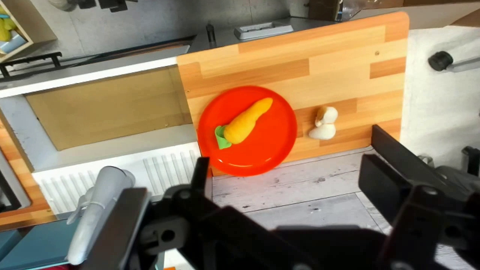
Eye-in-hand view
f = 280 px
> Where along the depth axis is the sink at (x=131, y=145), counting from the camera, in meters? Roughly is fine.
0.59 m.
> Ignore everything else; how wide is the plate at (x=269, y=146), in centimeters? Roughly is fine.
20 cm.
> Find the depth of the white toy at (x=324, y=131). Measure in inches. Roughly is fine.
21 in.
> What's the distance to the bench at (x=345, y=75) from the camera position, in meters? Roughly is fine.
0.52 m.
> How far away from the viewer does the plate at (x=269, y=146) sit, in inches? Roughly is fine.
22 in.
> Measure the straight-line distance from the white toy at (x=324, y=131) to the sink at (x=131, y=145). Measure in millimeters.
403 mm.
